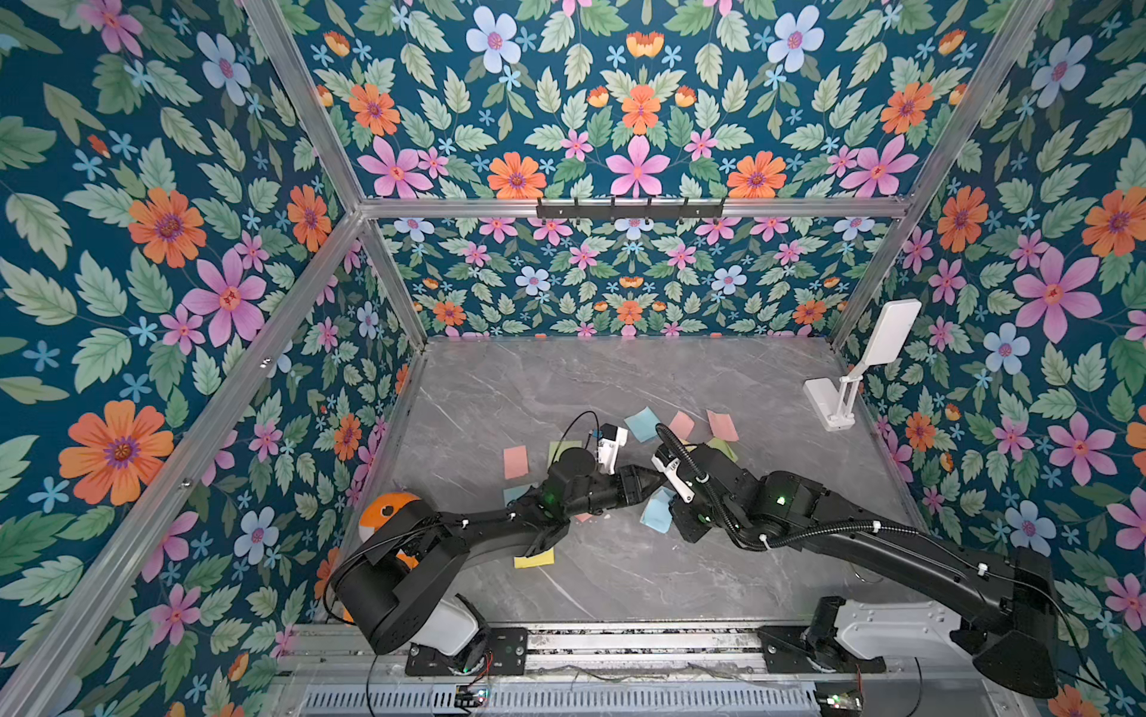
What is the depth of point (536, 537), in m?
0.62
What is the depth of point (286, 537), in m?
0.78
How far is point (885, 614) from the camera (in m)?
0.58
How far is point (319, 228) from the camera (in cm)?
85.5
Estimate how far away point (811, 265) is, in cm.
109.4
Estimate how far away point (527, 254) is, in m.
1.06
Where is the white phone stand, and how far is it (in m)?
(830, 401), 1.062 m
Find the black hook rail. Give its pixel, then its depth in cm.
(576, 212), 93.5 cm
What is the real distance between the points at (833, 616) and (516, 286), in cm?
94.7
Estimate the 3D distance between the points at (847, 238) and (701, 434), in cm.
57.4
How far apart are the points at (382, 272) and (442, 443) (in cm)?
44.4
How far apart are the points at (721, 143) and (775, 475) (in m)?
0.67
